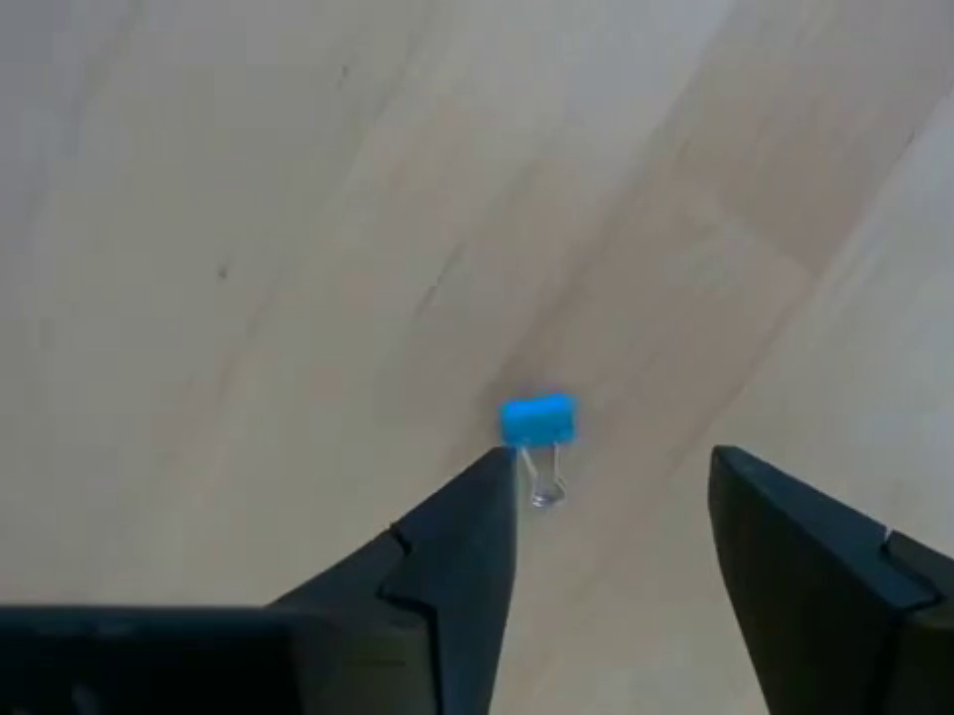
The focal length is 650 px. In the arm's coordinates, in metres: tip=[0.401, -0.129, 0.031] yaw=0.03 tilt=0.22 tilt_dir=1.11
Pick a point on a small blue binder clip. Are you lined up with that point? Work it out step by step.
Small blue binder clip: at (537, 422)
Where the gripper would land: (570, 432)
Error right in the image ≈ -0.008 m
Error up in the image ≈ 0.002 m
Image right, in the arm's axes = (cos(yaw), sin(yaw)) = (cos(0.03), sin(0.03)) = (1.000, 0.030)
Image up, in the arm's axes = (-sin(yaw), cos(yaw)) = (-0.030, 1.000)
Move = error right × image right + error up × image up = -0.008 × (1.000, 0.030) + 0.002 × (-0.030, 1.000) = (-0.008, 0.002) m
Target = tip + move = (0.401, -0.129) + (-0.008, 0.002) = (0.393, -0.127) m
Length of the move = √((-0.008)² + 0.002²) = 0.008 m
Lined up (within 0.02 m)? 0.008 < 0.02, so yes
